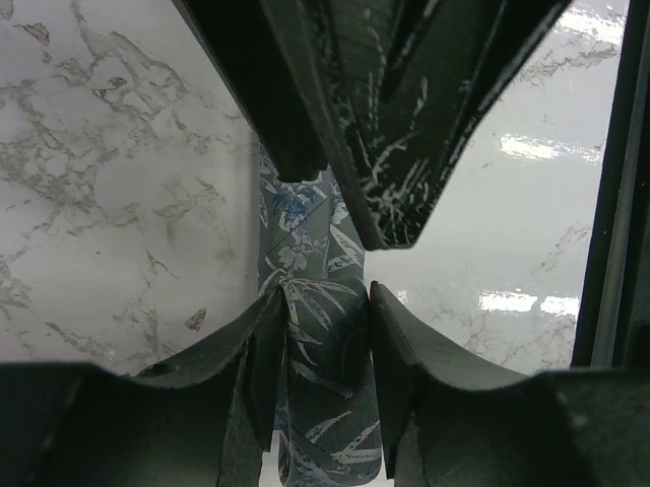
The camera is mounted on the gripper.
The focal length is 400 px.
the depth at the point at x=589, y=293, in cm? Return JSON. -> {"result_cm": 24.0}
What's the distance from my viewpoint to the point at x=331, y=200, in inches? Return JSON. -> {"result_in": 7.0}
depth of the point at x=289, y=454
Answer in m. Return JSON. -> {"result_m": 0.141}
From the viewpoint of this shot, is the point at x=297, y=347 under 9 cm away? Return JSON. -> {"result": false}
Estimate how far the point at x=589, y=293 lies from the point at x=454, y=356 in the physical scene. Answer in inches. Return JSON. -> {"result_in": 8.0}
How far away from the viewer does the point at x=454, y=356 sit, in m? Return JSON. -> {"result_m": 0.084}
